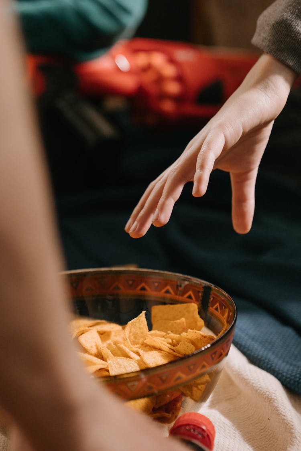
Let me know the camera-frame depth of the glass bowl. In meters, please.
Around 0.702 m.

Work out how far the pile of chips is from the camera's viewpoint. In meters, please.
That's 0.611 m.

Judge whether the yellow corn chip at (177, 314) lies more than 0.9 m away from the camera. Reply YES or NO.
NO

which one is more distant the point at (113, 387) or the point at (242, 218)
It would be the point at (242, 218).

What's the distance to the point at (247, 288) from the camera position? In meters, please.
Somewhere near 0.918 m.

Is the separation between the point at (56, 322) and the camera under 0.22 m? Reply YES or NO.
NO

